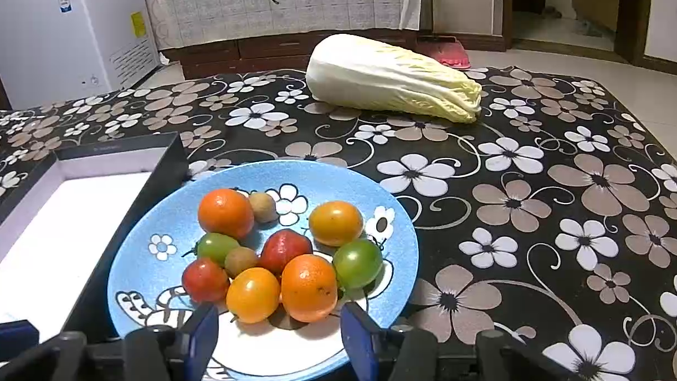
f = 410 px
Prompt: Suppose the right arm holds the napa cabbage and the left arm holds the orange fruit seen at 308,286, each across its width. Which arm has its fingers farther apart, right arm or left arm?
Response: right arm

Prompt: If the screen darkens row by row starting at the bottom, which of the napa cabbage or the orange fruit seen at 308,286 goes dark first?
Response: the orange fruit

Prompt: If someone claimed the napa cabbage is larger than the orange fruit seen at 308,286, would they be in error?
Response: no

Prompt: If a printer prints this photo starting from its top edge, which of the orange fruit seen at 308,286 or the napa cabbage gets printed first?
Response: the napa cabbage

